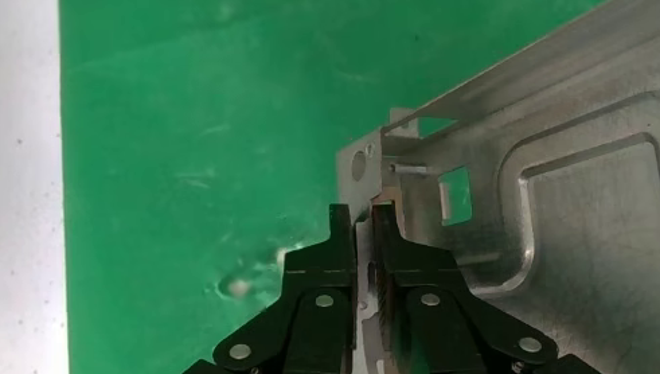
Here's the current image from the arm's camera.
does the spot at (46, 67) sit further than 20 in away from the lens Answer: No.
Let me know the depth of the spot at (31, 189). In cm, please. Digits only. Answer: 39.9
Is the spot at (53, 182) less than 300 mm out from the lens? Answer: No.
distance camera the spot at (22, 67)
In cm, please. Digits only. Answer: 42.0
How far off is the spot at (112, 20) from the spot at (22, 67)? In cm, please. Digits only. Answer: 20.9
